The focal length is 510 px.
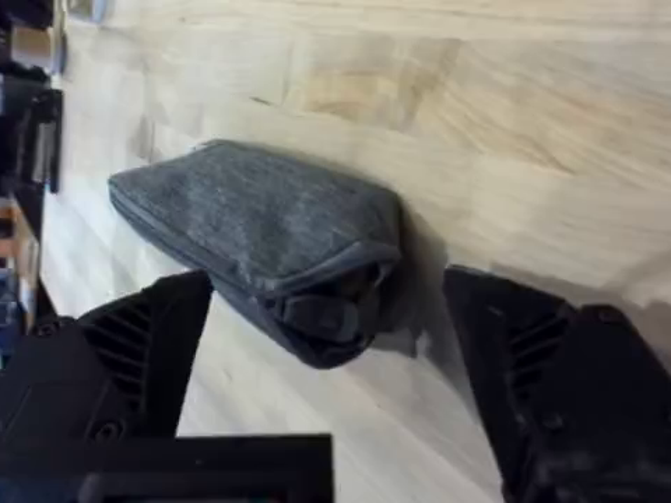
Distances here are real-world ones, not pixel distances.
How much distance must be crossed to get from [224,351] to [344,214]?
0.732 feet

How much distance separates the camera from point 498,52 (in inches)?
8.44

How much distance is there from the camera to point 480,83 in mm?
222

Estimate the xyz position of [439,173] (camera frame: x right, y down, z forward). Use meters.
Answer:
(0.048, -0.036, 0.239)

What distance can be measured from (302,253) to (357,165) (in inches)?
3.19

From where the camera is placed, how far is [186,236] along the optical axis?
0.879 ft

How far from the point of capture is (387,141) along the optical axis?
26.4cm

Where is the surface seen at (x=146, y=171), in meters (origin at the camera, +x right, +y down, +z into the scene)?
(-0.120, -0.051, 0.320)

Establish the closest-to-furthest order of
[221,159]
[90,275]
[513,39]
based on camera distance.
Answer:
[513,39] → [221,159] → [90,275]

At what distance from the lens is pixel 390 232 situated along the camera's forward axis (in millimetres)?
234

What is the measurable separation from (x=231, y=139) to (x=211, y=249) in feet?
0.55

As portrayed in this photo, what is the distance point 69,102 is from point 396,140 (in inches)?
30.36

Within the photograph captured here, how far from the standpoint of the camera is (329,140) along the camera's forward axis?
0.30 m

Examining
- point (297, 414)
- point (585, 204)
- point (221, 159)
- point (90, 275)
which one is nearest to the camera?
point (585, 204)

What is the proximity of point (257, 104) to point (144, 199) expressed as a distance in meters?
0.12

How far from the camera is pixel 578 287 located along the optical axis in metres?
0.19

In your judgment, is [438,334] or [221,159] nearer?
[438,334]

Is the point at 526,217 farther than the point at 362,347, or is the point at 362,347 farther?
the point at 362,347

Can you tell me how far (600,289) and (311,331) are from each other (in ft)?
0.37

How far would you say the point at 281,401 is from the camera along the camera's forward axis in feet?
1.13

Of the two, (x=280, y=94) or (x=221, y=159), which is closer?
(x=221, y=159)

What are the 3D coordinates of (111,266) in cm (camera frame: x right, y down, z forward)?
(-28.9, 1.9, 65.3)

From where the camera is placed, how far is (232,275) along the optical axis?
0.786 ft
